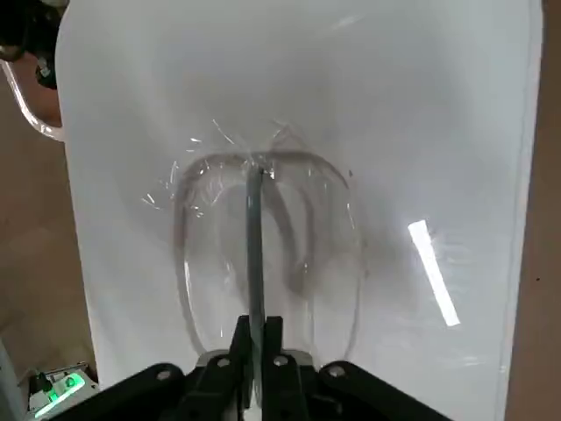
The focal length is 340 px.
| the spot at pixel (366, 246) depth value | 0.17 metres |
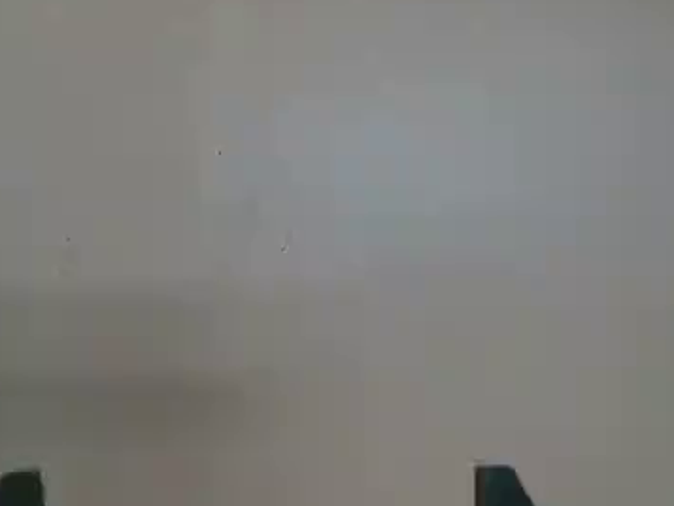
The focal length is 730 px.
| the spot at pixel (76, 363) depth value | 0.58 metres |
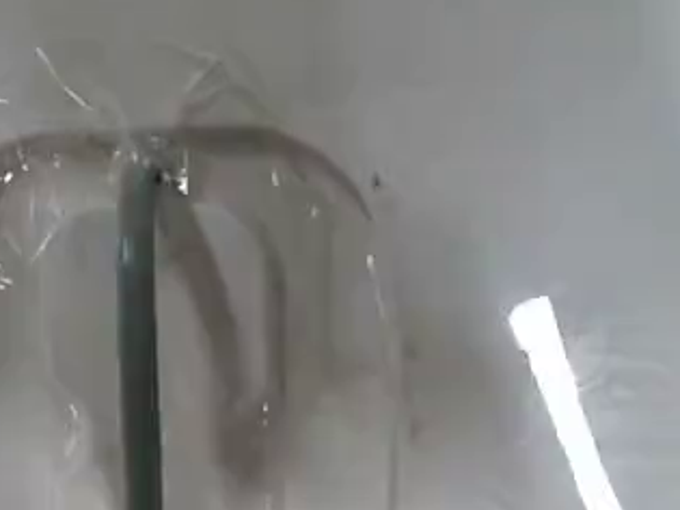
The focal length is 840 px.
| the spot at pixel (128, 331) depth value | 0.17 metres |
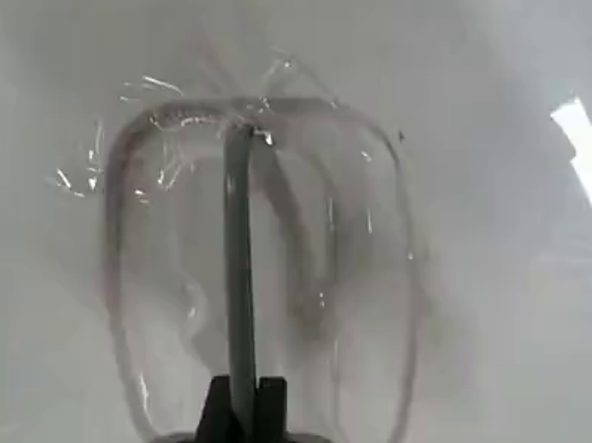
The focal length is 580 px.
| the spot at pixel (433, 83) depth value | 0.17 metres |
